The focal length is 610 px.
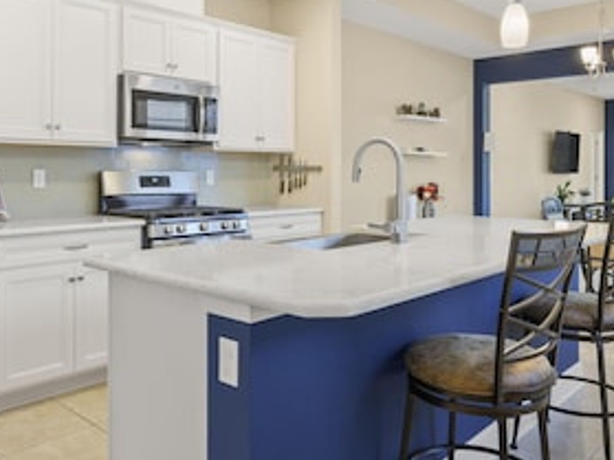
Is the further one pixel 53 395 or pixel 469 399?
pixel 53 395

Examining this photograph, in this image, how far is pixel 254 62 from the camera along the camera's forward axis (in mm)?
4452

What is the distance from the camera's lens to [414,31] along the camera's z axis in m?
6.09

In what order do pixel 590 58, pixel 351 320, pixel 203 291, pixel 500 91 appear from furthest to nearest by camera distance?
pixel 500 91, pixel 590 58, pixel 351 320, pixel 203 291

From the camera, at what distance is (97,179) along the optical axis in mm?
3964

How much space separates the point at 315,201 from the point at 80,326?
6.83 feet

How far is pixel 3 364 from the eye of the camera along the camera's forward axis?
3050mm

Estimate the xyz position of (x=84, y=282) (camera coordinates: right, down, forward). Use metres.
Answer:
(-1.20, 0.26, 3.32)

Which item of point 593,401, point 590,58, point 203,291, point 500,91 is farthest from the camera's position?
point 500,91

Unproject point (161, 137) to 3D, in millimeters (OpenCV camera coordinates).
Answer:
(-939, -613, 3872)

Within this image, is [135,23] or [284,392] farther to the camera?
[135,23]

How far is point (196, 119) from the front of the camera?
4076 mm

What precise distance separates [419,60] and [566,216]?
15.4 ft

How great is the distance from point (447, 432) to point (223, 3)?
3.54m

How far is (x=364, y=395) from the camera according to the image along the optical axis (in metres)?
1.96

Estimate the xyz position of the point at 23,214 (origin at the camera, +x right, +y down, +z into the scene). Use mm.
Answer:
(-1694, -110, 3630)

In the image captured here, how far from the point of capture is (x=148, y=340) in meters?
1.88

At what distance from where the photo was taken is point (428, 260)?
6.43 ft

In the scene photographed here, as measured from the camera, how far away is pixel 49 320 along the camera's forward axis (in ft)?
10.5

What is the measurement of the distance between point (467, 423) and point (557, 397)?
0.97 meters

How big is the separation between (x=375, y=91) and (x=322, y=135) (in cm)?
166

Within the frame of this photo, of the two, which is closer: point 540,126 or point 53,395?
point 53,395

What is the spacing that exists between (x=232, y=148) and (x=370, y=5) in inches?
76.2
